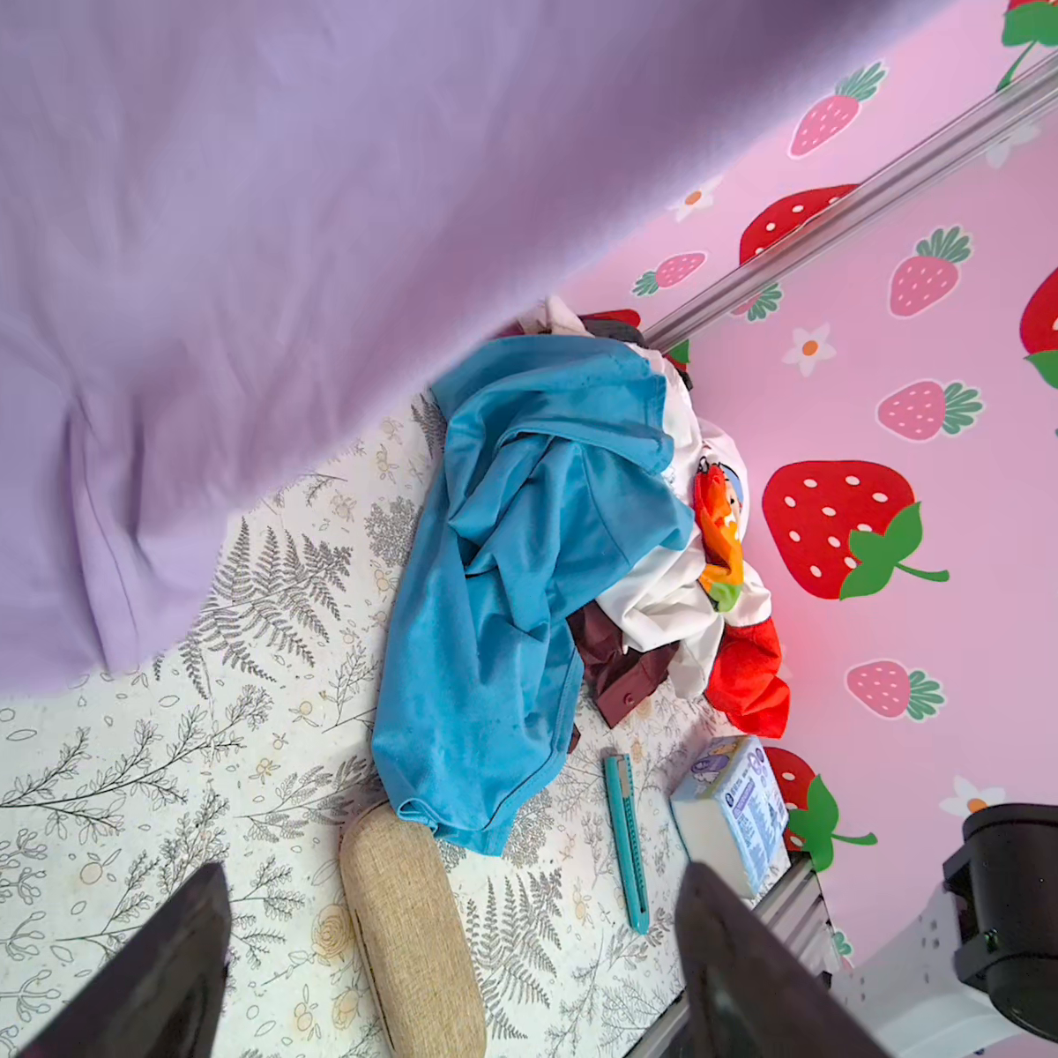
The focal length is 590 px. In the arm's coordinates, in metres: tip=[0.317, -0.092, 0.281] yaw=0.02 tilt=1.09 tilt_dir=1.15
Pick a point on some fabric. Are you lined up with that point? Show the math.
Fabric: pixel (548, 509)
Where the gripper would land, going straight down: (96, 879)
Gap right in the image ≈ 0.245 m
Gap up in the image ≈ 0.240 m
Image right, in the arm's axes = (cos(yaw), sin(yaw)) = (cos(0.02), sin(0.02)) = (1.000, 0.020)
Image up, in the arm's axes = (-sin(yaw), cos(yaw)) = (-0.020, 1.000)
Move = gap right * image right + gap up * image up = 0.245 * (1.000, 0.020) + 0.240 * (-0.020, 1.000) = (0.240, 0.245) m
Goal = tip + move = (0.317, -0.092) + (0.240, 0.245) = (0.557, 0.153) m
Distance to move = sqrt(0.240^2 + 0.245^2) = 0.343 m
Lined up (within 0.02 m)? 0.343 >= 0.02, so no
